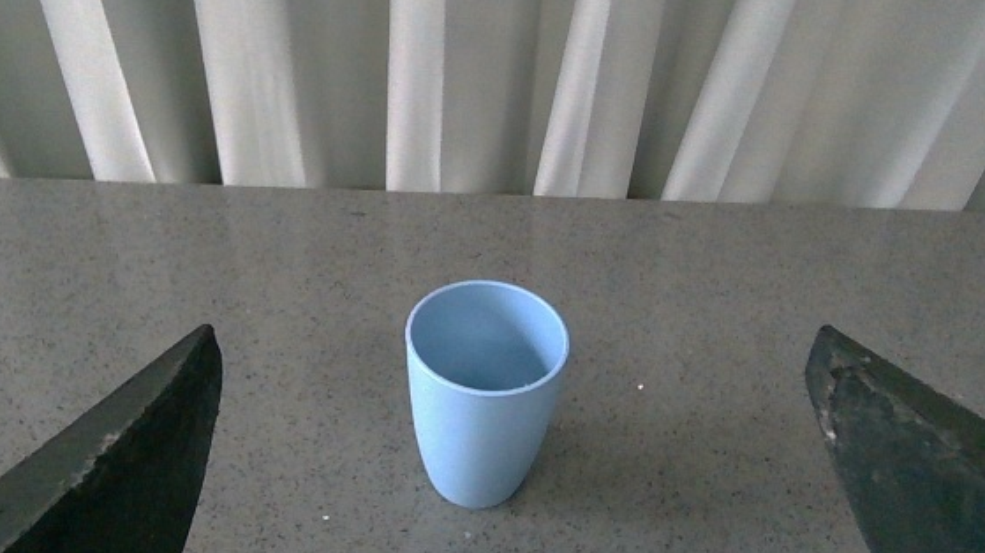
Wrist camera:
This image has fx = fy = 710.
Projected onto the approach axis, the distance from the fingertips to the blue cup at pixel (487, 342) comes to 0.22 m.
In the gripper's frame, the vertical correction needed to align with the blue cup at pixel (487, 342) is 0.19 m down.
